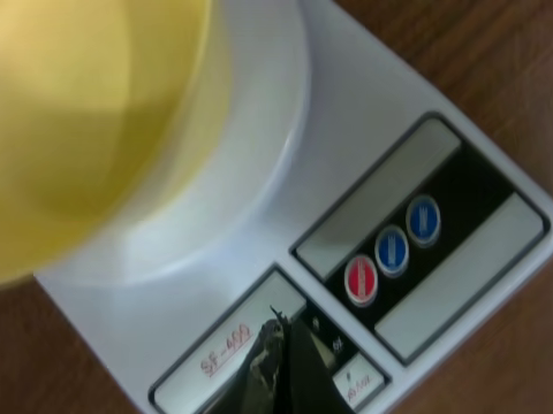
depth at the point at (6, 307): 7.0 inches
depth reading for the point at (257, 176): 4.7 inches
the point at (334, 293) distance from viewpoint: 4.9 inches
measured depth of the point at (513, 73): 5.4 inches
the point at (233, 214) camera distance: 4.7 inches
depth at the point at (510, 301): 5.1 inches
